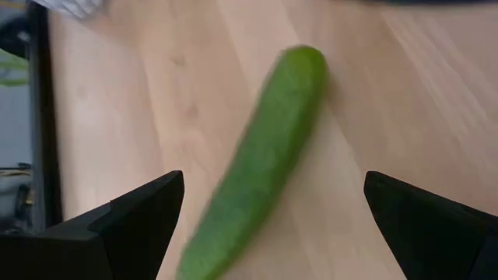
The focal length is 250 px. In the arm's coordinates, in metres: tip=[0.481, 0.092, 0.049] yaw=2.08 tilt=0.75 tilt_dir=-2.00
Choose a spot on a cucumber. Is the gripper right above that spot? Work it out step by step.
Cucumber: pixel (257, 166)
Going straight down, the gripper lands at: (309, 190)
Error right in the picture ≈ -0.017 m
Error up in the picture ≈ 0.012 m
Picture right, in the arm's axes = (cos(yaw), sin(yaw)) = (cos(2.08), sin(2.08)) = (-0.487, 0.873)
Picture up, in the arm's axes = (-sin(yaw), cos(yaw)) = (-0.873, -0.487)
Move = error right × picture right + error up × picture up = -0.017 × (-0.487, 0.873) + 0.012 × (-0.873, -0.487) = (-0.002, -0.021) m
Target = tip + move = (0.481, 0.092) + (-0.002, -0.021) = (0.479, 0.071) m
Length of the move = √((-0.002)² + (-0.021)²) = 0.021 m
Lined up (within 0.02 m)? 0.021 ≥ 0.02, so no
